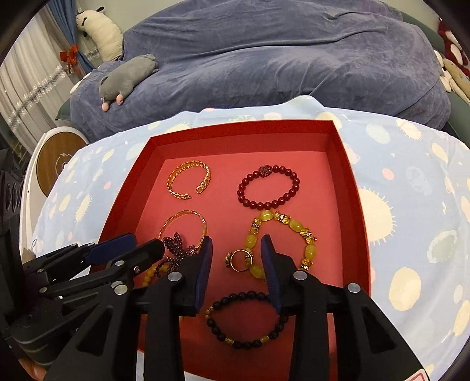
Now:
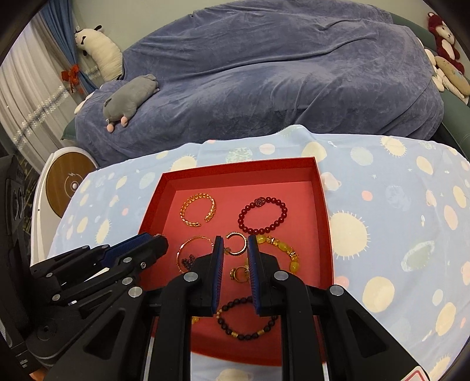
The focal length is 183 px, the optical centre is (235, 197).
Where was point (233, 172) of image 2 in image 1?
[234, 135]
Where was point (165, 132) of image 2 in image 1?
[161, 110]
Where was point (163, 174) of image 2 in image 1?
[150, 139]
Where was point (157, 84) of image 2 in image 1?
[157, 64]
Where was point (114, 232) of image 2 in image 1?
[93, 208]
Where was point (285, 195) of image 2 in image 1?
[297, 163]
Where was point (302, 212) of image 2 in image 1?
[317, 185]
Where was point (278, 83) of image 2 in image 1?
[283, 64]
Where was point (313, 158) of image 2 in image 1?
[331, 122]
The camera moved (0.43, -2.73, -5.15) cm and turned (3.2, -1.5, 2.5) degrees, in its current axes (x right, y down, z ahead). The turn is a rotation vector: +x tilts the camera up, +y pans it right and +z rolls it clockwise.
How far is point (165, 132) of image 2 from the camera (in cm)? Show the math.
Match in image 1: (161, 110)
Lens distortion: too large to triangulate
Depth by eye ≈ 80.7 cm
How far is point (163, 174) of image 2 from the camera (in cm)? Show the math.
Match in image 1: (150, 139)
Lens distortion: too large to triangulate
Depth by eye ≈ 29.0 cm
